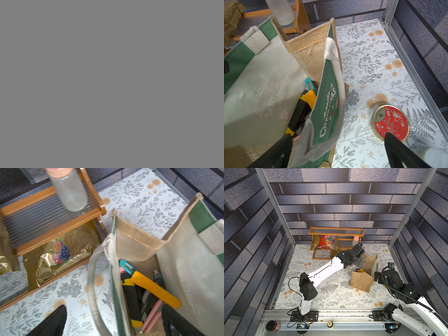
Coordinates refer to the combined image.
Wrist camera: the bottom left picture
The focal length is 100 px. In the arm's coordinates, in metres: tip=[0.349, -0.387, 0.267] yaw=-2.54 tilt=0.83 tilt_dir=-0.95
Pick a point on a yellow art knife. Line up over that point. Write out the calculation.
Yellow art knife: at (155, 289)
Spot straight below the gripper: (114, 297)
Gap right in the picture ≈ 0.116 m
Gap up in the picture ≈ 0.022 m
Picture right, in the arm's axes = (cos(yaw), sin(yaw)) = (cos(-2.54), sin(-2.54)) = (-0.824, -0.566)
Picture up, in the arm's axes = (-sin(yaw), cos(yaw)) = (0.566, -0.824)
Move = gap right × picture right + gap up × picture up = 0.116 × (-0.824, -0.566) + 0.022 × (0.566, -0.824) = (-0.083, -0.084) m
New position = tip + move = (0.349, -0.387) + (-0.083, -0.084) = (0.266, -0.471) m
Length of the move = √((-0.083)² + (-0.084)²) = 0.118 m
Lined up before the move (within 0.02 m)? 0.118 ≥ 0.02, so no
